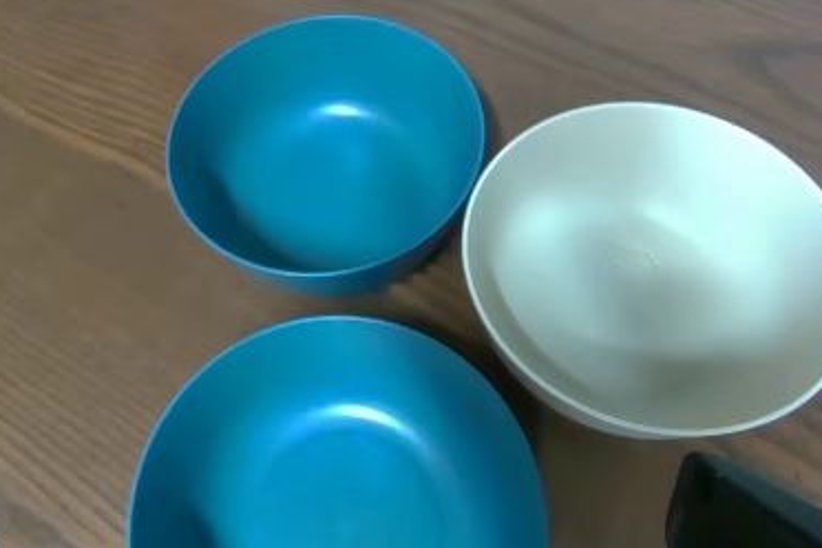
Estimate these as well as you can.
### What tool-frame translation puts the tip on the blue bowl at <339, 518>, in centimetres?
Right by 1.3cm, down by 19.6cm, forward by 17.9cm.

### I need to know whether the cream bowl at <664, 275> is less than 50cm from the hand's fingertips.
Yes.

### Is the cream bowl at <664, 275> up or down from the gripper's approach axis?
Down.

